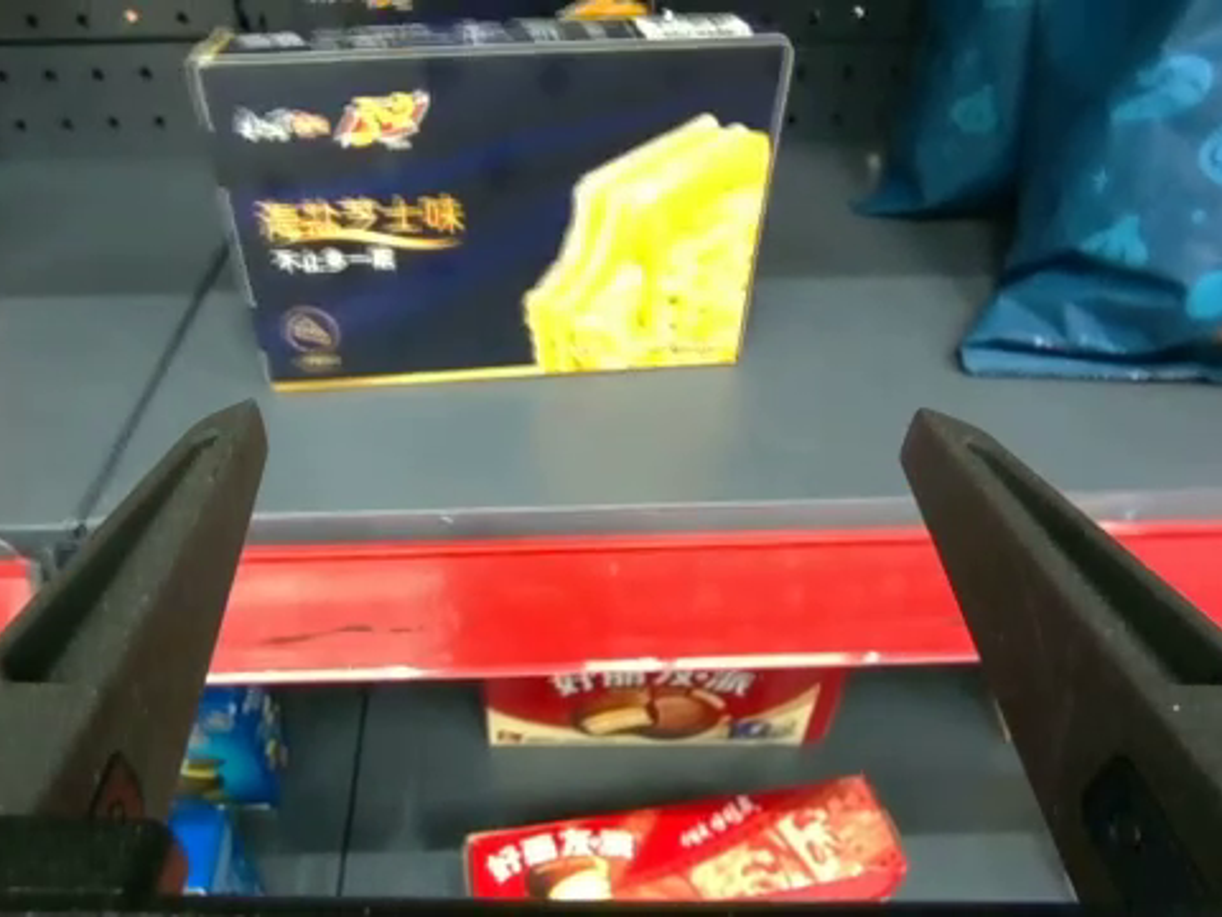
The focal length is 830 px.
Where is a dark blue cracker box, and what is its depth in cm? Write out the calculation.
Position in the image: (497, 177)
Edge pixels: (224, 213), (766, 185)
Apparent size = √((766 - 224)² + (213 - 185)²) = 543 px
True size ≈ 15.7 cm
Distance = focal length × true size / apparent size = 830 × 15.7 / 543 = 24.0 cm
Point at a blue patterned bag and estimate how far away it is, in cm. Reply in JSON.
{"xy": [1177, 271], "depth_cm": 24.5}
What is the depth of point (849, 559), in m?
0.226
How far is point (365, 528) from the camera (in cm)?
23.1
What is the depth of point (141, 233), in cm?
37.0
